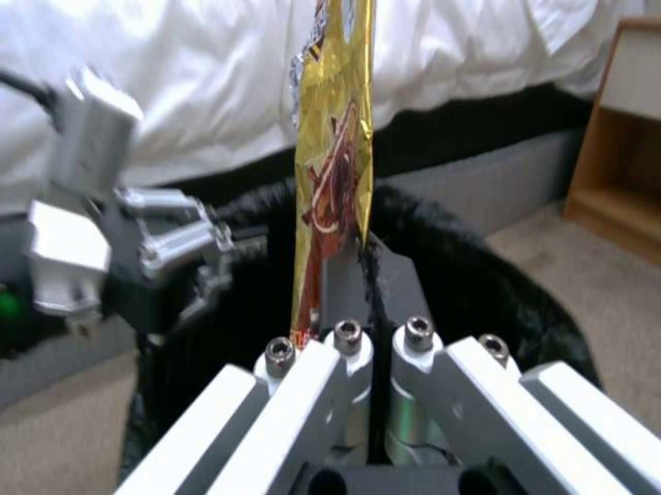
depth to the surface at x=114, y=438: 57.6 centimetres
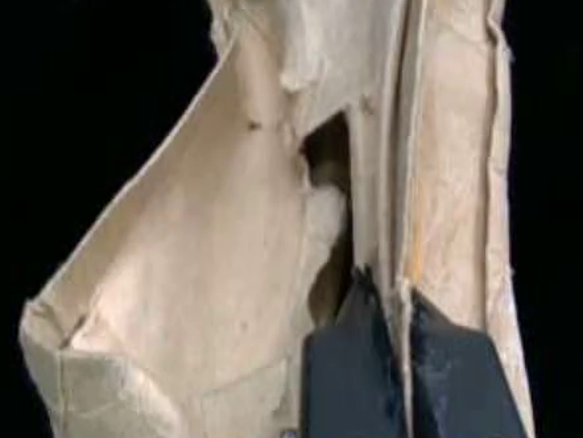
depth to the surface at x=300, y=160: 17.0 centimetres
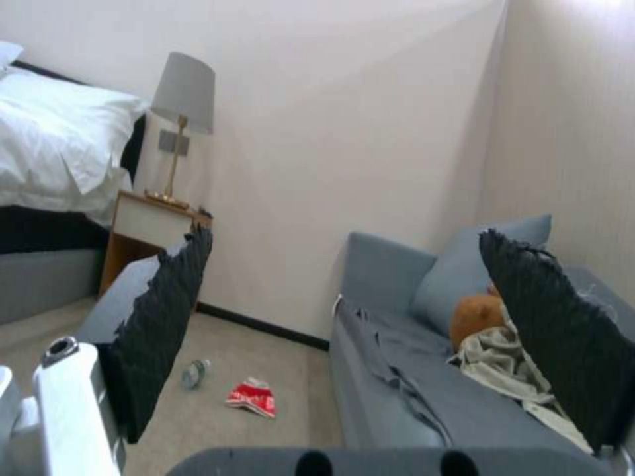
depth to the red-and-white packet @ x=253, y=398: 114.6 centimetres
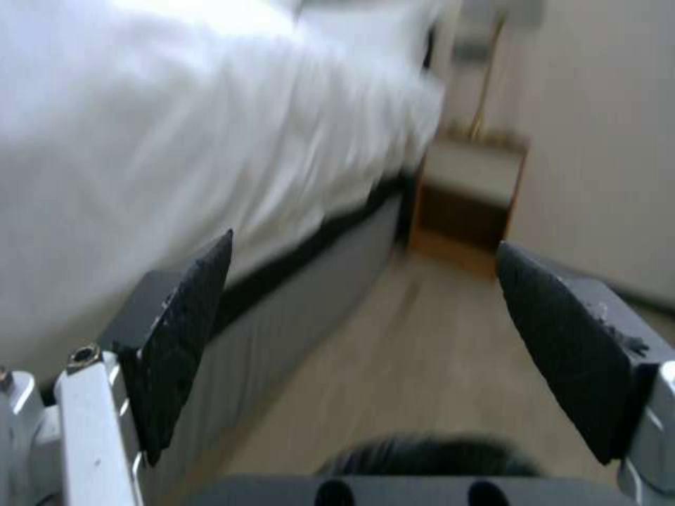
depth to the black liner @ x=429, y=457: 31.0 centimetres
